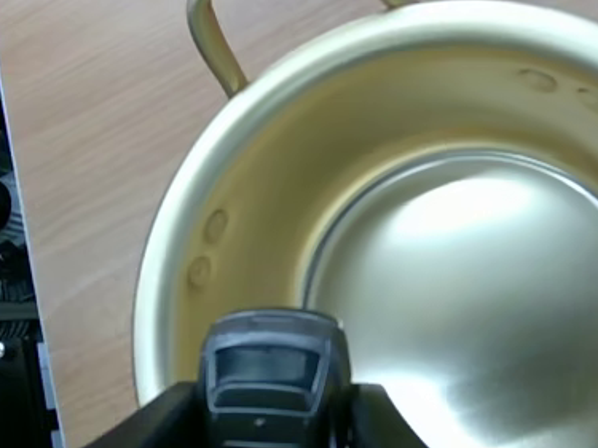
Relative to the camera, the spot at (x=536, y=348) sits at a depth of 19.5 cm.
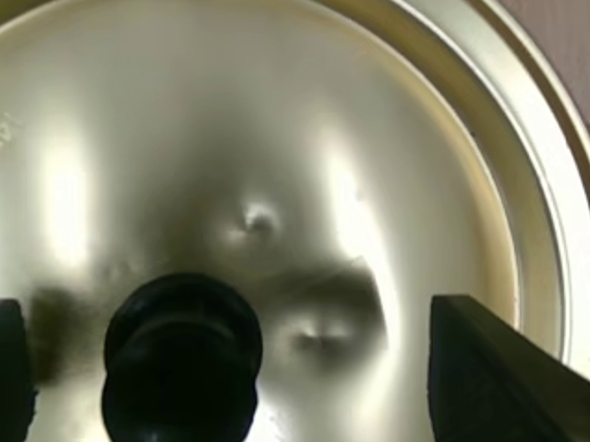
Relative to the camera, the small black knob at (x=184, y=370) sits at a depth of 11.7 cm.
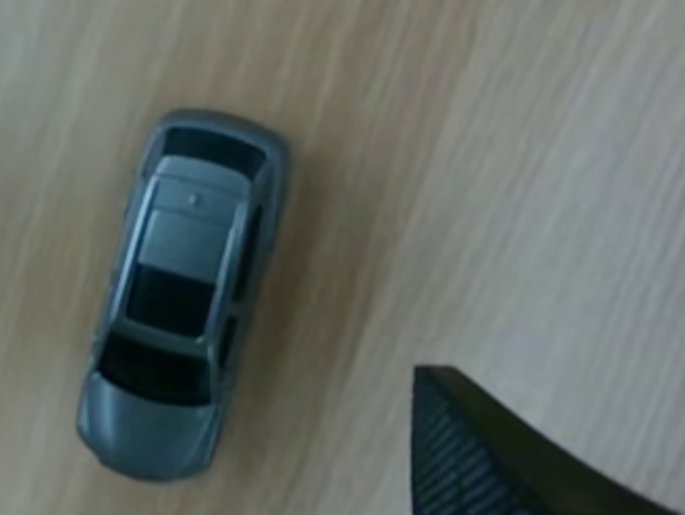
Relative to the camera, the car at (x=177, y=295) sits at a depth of 13.6 cm.
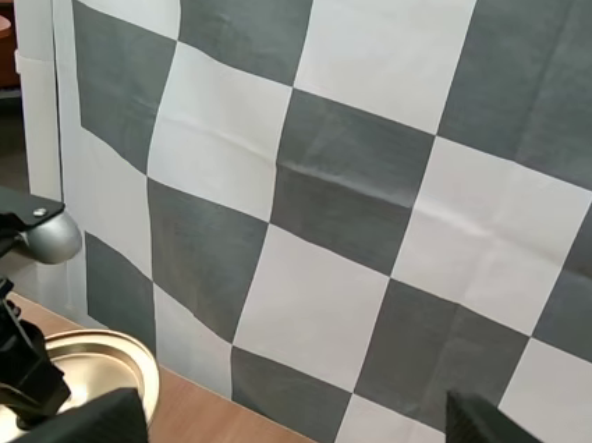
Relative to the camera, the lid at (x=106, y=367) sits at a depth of 46.3 cm.
